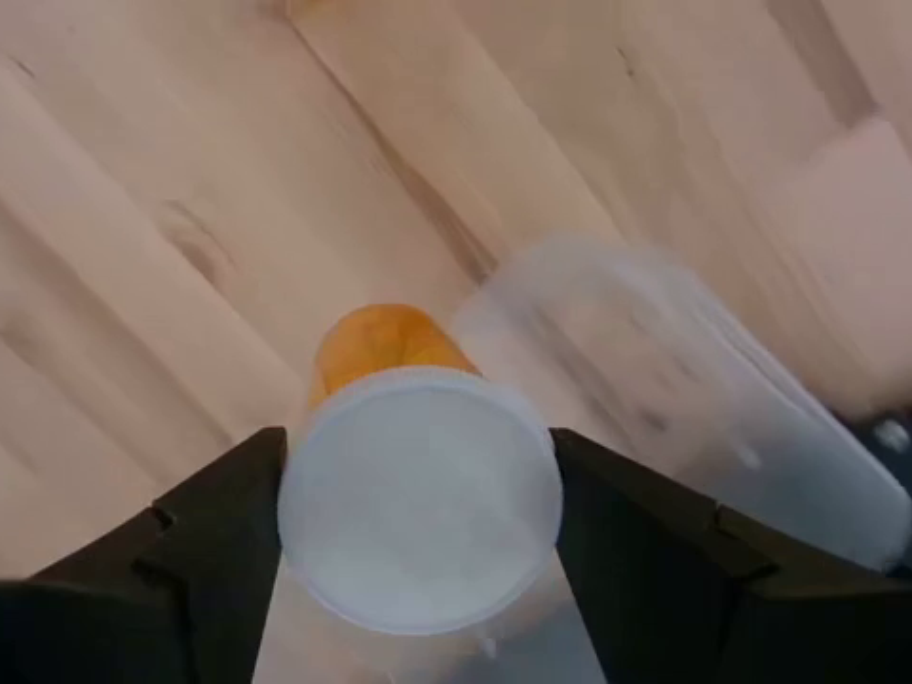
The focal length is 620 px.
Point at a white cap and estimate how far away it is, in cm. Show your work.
Location: (420, 491)
Opposite edges: (280, 500), (561, 500)
Apparent size = 561 - 280 = 281 px
True size: about 4.3 cm
Depth = focal length * true size / apparent size = 620 * 4.3 / 281 = 9.5 cm
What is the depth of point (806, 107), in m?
0.216
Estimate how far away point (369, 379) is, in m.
0.092
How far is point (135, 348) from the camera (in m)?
0.268
